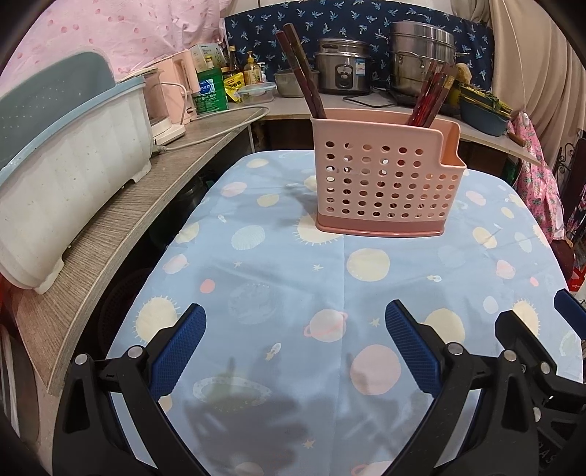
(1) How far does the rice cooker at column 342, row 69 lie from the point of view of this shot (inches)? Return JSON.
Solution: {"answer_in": 27.1}
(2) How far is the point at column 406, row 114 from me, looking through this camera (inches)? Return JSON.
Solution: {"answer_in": 8.6}
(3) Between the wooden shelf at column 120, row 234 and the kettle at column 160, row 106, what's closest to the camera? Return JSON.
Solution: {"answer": "wooden shelf"}
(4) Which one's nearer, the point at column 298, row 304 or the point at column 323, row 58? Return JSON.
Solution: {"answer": "point at column 298, row 304"}
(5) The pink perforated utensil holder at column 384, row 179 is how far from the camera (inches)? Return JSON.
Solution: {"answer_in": 8.8}
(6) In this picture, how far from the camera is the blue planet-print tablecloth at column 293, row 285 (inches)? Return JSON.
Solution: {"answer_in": 9.4}
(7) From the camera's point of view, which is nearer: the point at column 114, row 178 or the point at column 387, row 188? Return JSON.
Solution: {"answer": "point at column 387, row 188"}
